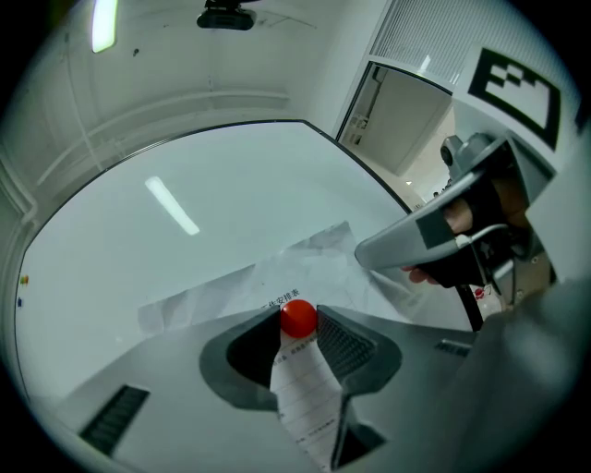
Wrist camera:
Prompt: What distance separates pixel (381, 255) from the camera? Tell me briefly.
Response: That's 9.8 cm.

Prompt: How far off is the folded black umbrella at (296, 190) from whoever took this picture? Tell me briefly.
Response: I can't see the folded black umbrella here.

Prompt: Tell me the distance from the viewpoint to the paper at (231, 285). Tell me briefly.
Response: 10.8 cm, roughly.

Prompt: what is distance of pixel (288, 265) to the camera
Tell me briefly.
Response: Depth: 12.7 cm.

